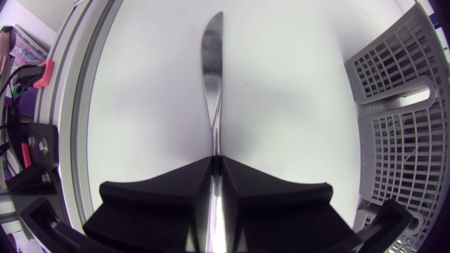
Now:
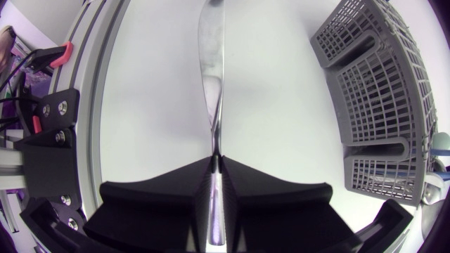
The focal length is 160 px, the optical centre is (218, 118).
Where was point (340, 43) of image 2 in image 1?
[385, 79]
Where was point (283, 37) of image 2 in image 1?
[314, 58]
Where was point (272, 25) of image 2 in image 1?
[300, 39]
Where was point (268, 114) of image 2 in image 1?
[284, 169]
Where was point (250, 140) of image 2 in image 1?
hidden
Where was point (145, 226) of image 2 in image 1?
on the gripper
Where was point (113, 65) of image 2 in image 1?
[97, 87]
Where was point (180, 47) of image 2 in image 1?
[174, 69]
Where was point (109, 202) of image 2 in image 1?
on the gripper
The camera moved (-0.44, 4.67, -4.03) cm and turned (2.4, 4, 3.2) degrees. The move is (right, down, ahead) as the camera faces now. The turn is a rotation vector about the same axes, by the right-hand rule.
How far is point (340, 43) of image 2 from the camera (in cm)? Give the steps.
In image 1: (385, 79)
Lens distortion: too large to triangulate
Depth by eye ≈ 12.3 cm
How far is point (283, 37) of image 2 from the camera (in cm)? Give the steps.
In image 1: (314, 58)
Lens distortion: too large to triangulate
Depth by eye ≈ 17.4 cm
